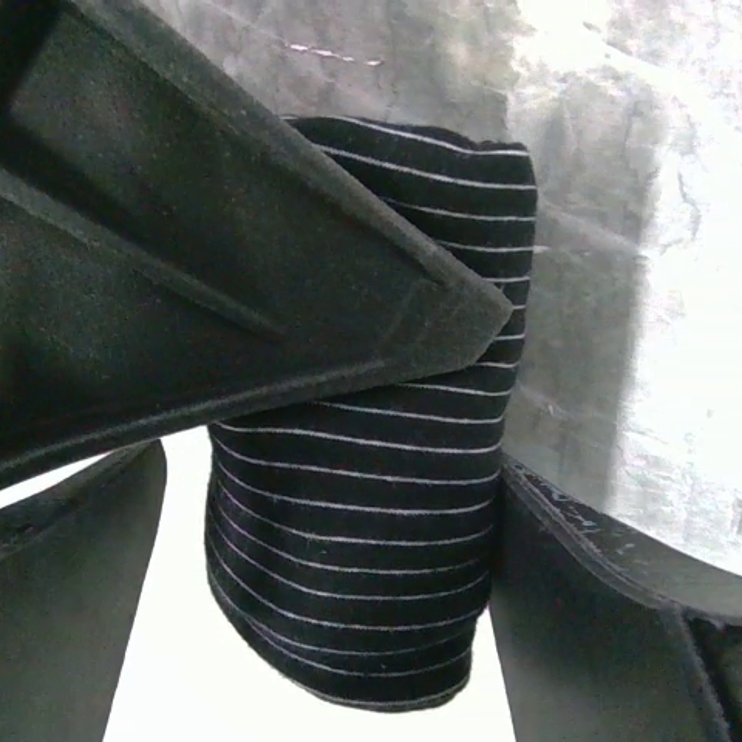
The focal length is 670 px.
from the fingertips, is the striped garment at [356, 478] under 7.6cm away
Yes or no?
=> Yes.
